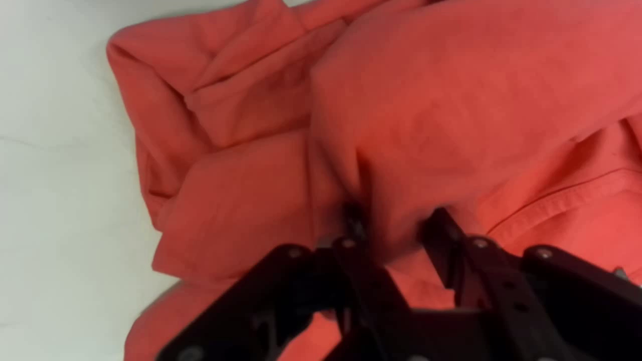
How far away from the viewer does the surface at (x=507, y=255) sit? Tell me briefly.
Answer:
Estimated at 12.5 cm.
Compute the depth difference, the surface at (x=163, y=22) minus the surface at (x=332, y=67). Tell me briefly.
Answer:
3.6 cm.
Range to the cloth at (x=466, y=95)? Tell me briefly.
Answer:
I'd estimate 13.8 cm.
